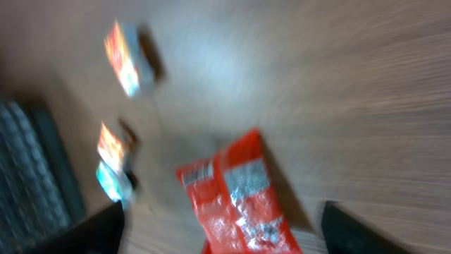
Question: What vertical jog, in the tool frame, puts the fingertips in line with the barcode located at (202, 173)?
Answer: Down: 0.075 meters

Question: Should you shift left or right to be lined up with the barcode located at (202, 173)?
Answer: Left

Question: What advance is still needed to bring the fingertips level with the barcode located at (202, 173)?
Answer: Roughly 0.129 meters

